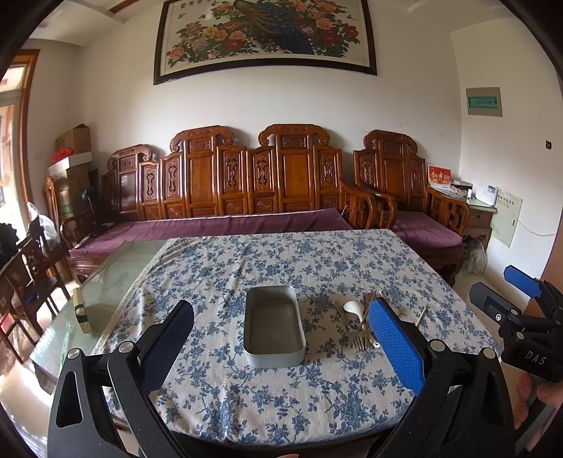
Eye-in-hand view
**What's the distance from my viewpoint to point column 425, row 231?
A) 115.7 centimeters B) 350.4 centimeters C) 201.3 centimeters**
A) 115.7 centimeters

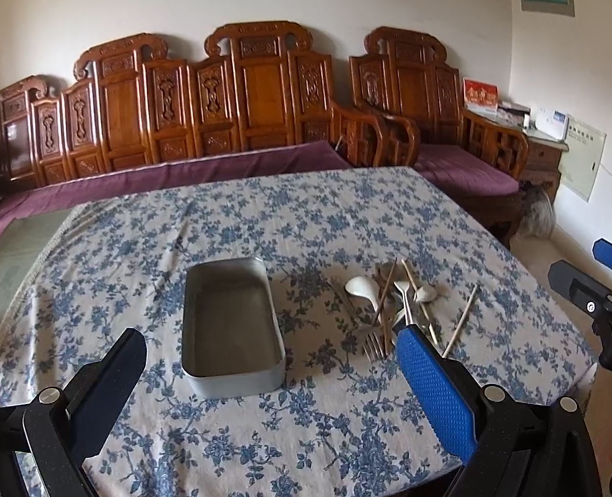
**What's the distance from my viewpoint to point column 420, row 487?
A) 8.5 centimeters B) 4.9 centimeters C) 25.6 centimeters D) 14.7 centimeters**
C) 25.6 centimeters

